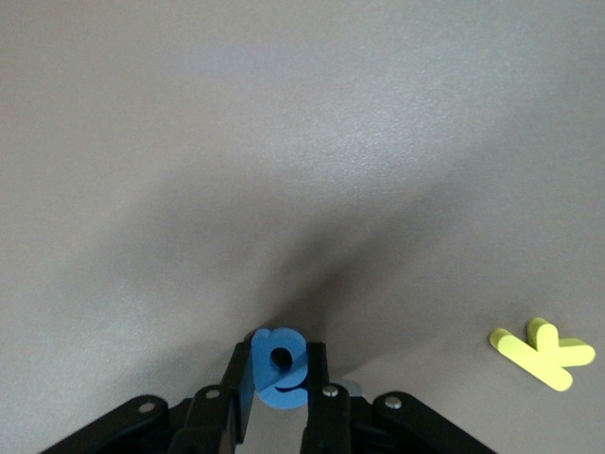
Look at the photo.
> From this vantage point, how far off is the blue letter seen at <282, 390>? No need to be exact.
Its depth is about 15 cm.
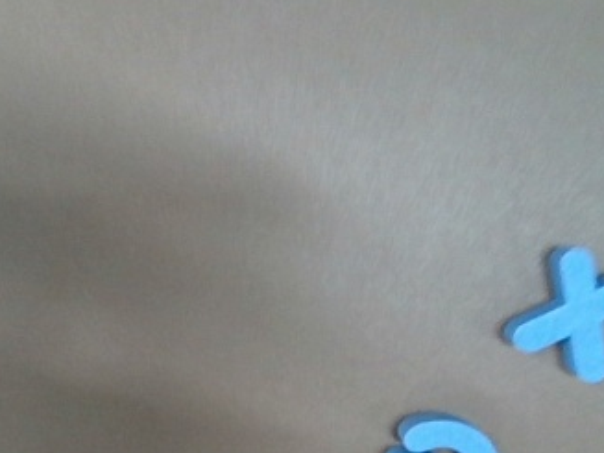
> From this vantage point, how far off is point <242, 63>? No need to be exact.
Its depth is about 20 cm.
